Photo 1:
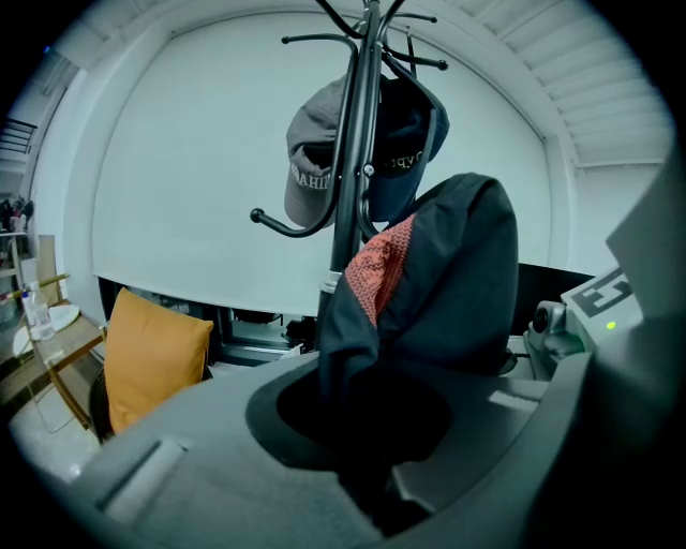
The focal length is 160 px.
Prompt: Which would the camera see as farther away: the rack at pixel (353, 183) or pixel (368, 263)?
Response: rack at pixel (353, 183)

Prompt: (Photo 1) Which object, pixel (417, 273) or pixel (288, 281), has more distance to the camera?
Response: pixel (288, 281)

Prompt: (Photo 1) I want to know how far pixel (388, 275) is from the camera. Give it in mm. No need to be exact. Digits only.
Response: 94

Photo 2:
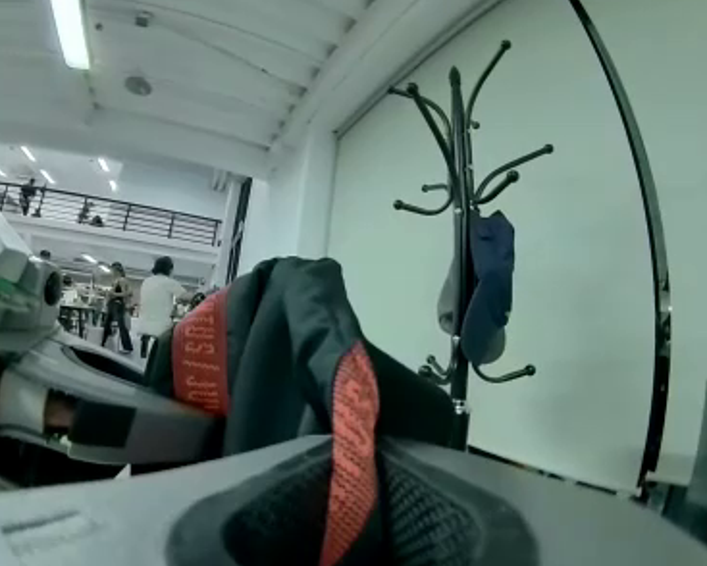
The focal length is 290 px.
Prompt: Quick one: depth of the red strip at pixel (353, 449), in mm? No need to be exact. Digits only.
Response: 84

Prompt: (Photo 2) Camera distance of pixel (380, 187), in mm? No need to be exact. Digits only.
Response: 1540

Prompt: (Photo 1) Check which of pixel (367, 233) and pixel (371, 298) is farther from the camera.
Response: pixel (367, 233)

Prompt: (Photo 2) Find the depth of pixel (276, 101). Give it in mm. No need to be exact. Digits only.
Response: 2283

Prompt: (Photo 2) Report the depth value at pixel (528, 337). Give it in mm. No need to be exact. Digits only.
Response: 740

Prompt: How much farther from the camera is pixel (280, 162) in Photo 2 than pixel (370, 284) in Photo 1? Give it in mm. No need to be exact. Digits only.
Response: 2711

